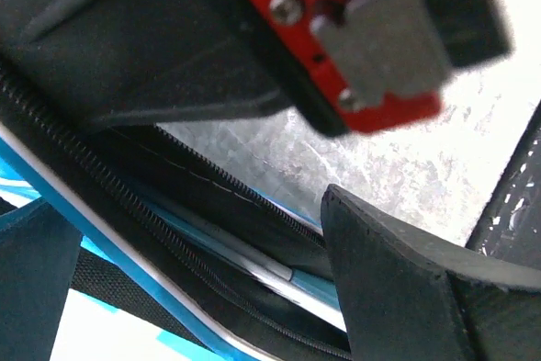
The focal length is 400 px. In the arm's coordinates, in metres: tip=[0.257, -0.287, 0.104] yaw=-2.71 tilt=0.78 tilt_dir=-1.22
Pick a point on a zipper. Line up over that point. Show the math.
Zipper: pixel (11, 84)
Where the gripper would land: (204, 189)
Gap right in the image ≈ -0.041 m
Gap up in the image ≈ 0.036 m
Image right, in the arm's axes = (cos(yaw), sin(yaw)) = (cos(-2.71), sin(-2.71)) = (-0.908, -0.418)
Image up, in the arm's axes = (-sin(yaw), cos(yaw)) = (0.418, -0.908)
Move = gap right × image right + gap up × image up = -0.041 × (-0.908, -0.418) + 0.036 × (0.418, -0.908) = (0.052, -0.016) m
New position = tip + move = (0.257, -0.287) + (0.052, -0.016) = (0.309, -0.303) m
Length of the move = √(0.052² + (-0.016)²) = 0.054 m
Already lined up (within 0.02 m)? 0.054 ≥ 0.02, so no
